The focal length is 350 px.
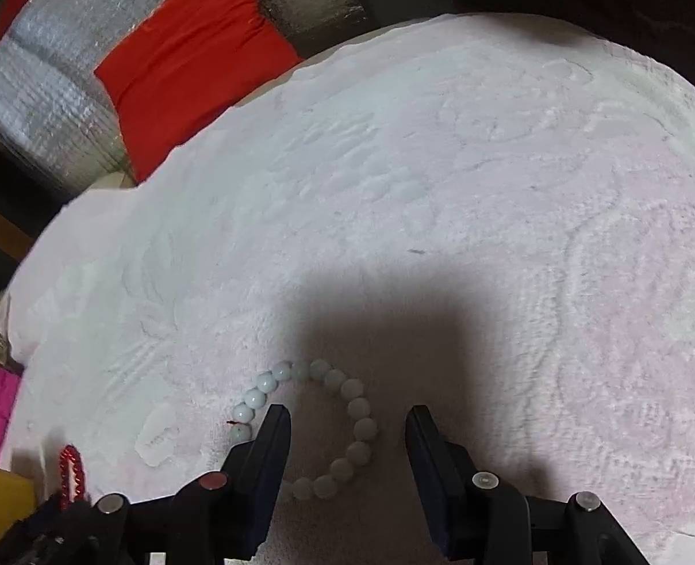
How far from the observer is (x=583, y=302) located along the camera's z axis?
0.364ft

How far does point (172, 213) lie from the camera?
1.040 feet

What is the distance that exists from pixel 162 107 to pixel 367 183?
1.998ft

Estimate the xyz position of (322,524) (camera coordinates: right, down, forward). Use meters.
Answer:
(-0.009, 0.090, 0.111)

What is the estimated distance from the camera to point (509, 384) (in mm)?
111

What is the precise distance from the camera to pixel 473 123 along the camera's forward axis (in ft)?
0.614

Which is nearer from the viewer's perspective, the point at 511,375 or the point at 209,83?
the point at 511,375

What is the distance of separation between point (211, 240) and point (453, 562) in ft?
0.789

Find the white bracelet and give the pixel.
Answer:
(366, 428)

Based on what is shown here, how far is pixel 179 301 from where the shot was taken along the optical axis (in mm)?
222

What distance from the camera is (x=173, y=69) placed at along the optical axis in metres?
0.552

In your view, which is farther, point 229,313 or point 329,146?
point 329,146

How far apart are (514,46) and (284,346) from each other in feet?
0.959

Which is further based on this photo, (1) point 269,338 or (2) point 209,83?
(2) point 209,83

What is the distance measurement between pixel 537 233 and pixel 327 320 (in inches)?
3.98

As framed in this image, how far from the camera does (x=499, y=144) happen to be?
17.0 cm

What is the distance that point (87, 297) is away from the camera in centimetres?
35.1

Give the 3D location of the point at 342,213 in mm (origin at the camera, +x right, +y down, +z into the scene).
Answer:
(-2, -38, 192)
